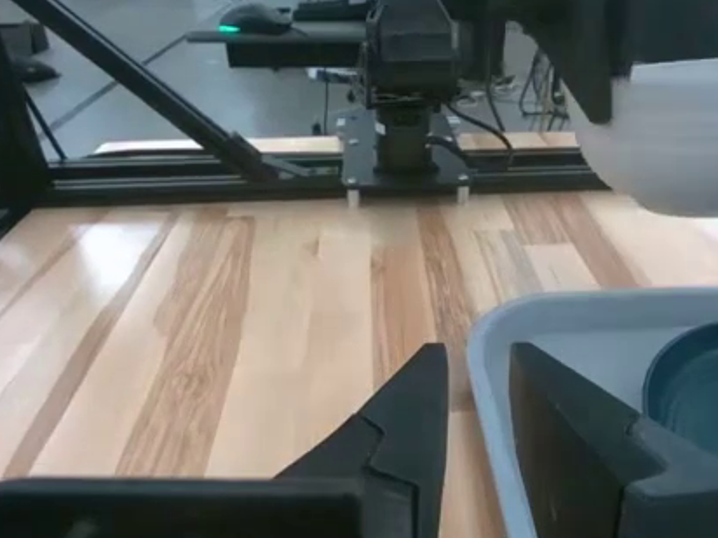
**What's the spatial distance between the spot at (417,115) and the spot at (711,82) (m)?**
0.325 meters

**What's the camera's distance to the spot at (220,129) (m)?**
0.533 meters

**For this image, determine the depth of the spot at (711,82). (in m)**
0.228 meters

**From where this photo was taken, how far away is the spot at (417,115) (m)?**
0.532 meters

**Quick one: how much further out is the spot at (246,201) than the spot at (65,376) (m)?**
0.197 meters

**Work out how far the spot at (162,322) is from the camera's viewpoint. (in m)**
0.407 meters

